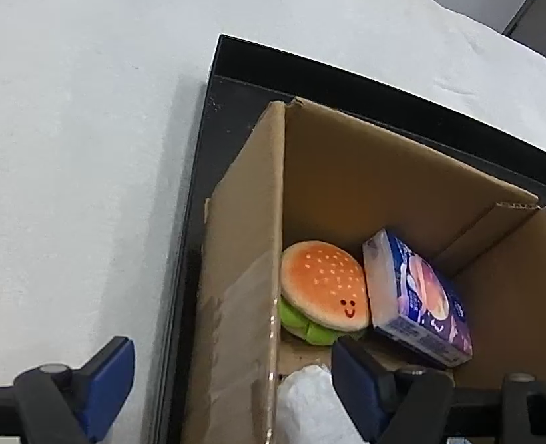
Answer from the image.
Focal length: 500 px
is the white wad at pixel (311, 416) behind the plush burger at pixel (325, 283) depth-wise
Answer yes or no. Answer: No
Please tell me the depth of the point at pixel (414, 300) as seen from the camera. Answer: 8.2 inches
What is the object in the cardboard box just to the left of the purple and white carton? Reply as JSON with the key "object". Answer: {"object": "toy burger"}
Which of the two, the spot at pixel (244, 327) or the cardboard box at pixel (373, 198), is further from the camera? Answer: The cardboard box at pixel (373, 198)
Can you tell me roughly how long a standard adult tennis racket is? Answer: About 69 cm (27 inches)
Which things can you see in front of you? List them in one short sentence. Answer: I can see an open cardboard box, a toy burger, a purple and white carton, something white and crumpled, a black tray-like surround and a white surface.
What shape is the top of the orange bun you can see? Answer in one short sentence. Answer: The top of the bun is round.
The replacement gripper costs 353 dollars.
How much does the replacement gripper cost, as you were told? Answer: 353 dollars
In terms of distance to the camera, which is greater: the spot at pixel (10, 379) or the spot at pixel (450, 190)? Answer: The spot at pixel (450, 190)
